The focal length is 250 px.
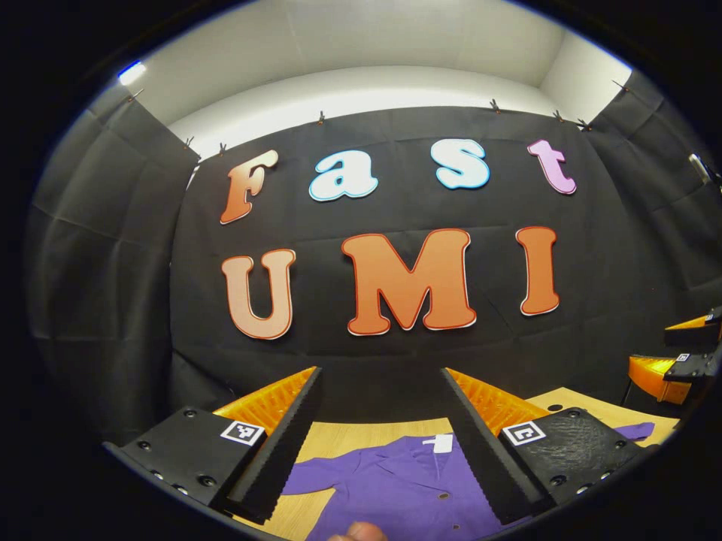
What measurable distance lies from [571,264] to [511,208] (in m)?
0.326

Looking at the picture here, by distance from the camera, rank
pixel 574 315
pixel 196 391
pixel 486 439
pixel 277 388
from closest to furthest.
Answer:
pixel 486 439 → pixel 277 388 → pixel 574 315 → pixel 196 391

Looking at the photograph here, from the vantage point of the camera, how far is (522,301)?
2.056 feet

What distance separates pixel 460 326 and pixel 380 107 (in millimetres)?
1153

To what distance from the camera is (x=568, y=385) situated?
0.578m

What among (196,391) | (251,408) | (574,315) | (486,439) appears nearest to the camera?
(486,439)

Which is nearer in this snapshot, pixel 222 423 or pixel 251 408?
pixel 222 423

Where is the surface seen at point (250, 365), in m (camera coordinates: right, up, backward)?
(-0.413, -0.392, -0.759)

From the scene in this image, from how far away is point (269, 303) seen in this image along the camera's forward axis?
76.7 cm

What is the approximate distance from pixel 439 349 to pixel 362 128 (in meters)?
0.998

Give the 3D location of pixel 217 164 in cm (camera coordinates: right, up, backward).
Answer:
(-75.0, 61.6, -97.1)

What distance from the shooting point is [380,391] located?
27.10 inches

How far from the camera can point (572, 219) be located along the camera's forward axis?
24.41 inches

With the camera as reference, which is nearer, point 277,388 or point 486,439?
point 486,439

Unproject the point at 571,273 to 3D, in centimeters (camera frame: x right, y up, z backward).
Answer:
(73.2, -0.5, -60.3)

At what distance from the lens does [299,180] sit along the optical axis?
2.780 feet

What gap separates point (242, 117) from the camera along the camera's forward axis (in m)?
1.074

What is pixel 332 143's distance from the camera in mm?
869

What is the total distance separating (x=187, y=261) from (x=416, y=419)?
3.785ft

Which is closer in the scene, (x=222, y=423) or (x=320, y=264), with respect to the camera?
(x=222, y=423)

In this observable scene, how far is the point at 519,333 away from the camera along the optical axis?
2.031 feet

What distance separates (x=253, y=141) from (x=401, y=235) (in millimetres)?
950

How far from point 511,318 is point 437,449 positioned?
1.648 feet
